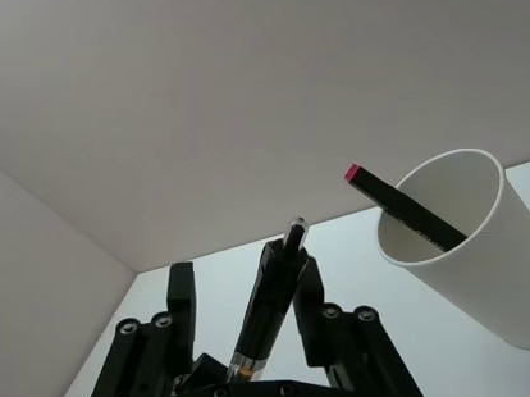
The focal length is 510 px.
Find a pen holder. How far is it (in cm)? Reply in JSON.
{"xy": [503, 275], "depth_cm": 28.3}
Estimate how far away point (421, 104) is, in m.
0.436
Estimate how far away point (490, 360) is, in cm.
34.3
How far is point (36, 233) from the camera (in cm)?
82.8
